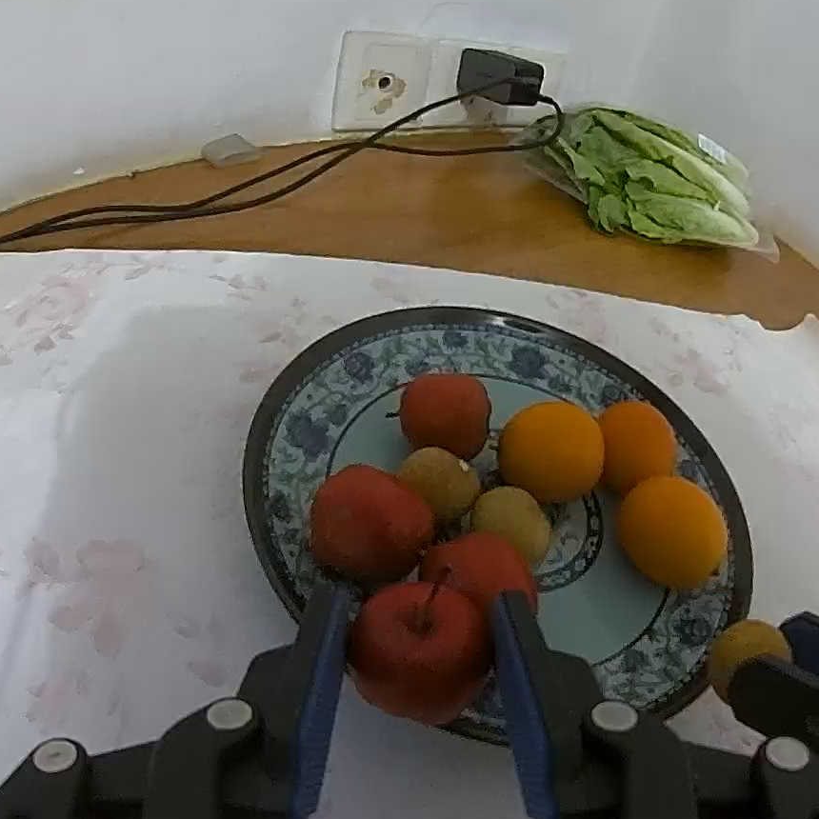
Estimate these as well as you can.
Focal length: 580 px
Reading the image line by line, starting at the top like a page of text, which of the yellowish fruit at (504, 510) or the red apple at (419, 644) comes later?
The red apple
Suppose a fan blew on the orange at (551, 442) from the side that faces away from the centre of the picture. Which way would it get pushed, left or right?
Left
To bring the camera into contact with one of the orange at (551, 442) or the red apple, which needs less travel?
The red apple
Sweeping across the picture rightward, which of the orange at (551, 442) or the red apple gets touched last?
The orange
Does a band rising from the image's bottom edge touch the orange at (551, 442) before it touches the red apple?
No
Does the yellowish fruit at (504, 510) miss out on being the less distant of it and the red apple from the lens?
Yes
